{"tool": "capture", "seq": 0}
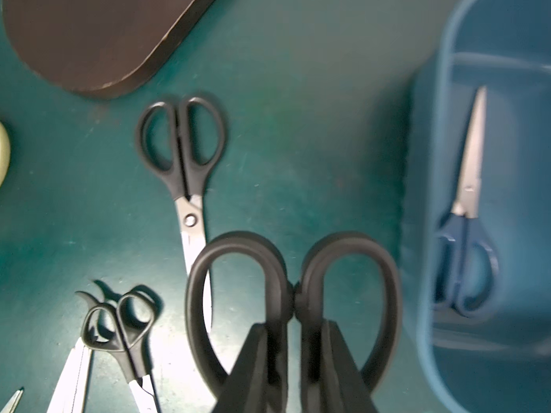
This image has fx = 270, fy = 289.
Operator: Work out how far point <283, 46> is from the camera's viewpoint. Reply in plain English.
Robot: The distance from the camera to point <283, 46> is 0.22 m.
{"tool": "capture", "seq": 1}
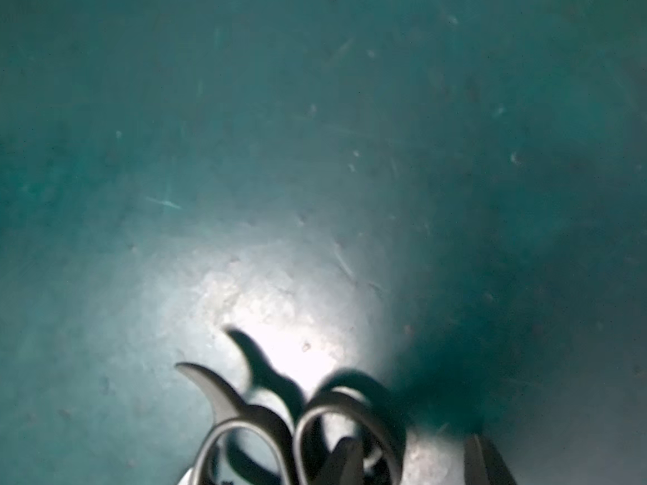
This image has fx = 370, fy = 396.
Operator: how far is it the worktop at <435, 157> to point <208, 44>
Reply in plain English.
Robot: Going straight from the worktop at <435, 157> to point <208, 44> covers 0.06 m.
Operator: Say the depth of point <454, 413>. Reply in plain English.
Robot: In camera coordinates, point <454, 413> has a depth of 0.09 m.
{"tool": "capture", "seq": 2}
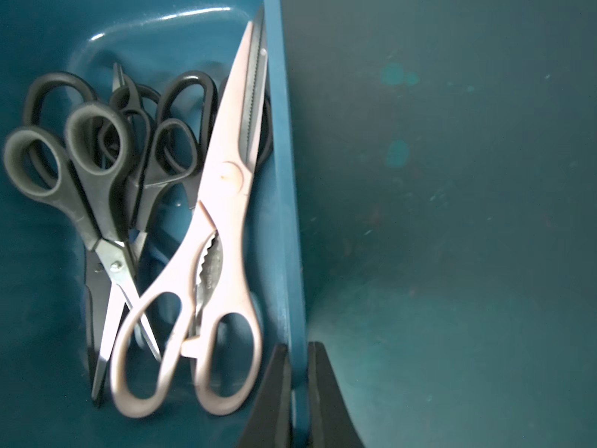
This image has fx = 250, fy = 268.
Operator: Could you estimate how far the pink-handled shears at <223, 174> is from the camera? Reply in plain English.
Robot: Looking through the camera, the pink-handled shears at <223, 174> are about 0.12 m away.
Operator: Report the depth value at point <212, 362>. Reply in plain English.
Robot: The depth of point <212, 362> is 0.14 m.
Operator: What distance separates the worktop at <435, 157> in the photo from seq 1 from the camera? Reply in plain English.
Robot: The distance from the camera to the worktop at <435, 157> in the photo from seq 1 is 0.09 m.
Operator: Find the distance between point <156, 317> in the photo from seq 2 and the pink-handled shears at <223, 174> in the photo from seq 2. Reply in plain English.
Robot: distance from point <156, 317> in the photo from seq 2 to the pink-handled shears at <223, 174> in the photo from seq 2 is roughly 0.08 m
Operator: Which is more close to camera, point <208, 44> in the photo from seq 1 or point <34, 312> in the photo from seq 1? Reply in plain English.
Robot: Between point <208, 44> in the photo from seq 1 and point <34, 312> in the photo from seq 1, the one closer to the camera is point <208, 44> in the photo from seq 1.
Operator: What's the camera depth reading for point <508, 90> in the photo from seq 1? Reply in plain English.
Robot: The range from the camera to point <508, 90> in the photo from seq 1 is 0.08 m.
